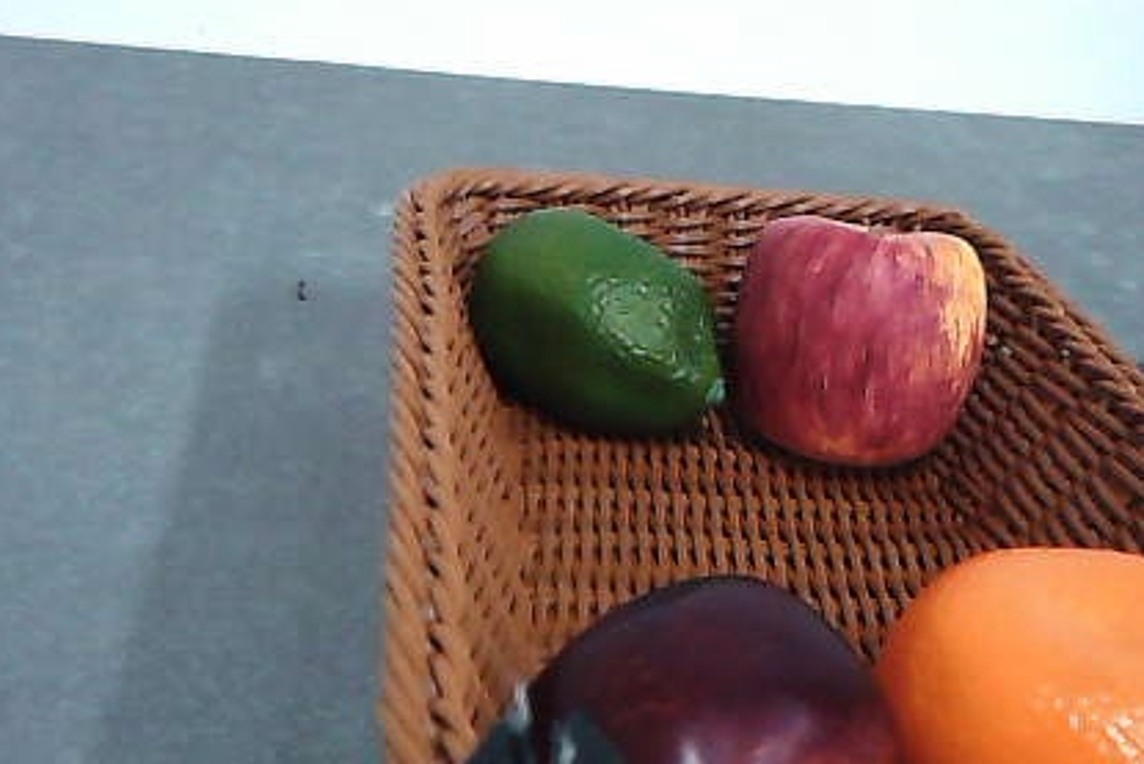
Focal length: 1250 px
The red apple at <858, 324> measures 6.8 centimeters across.
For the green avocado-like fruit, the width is 5.7 centimeters.
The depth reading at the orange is 21.2 centimeters.
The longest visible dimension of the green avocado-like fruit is 8.0 centimeters.
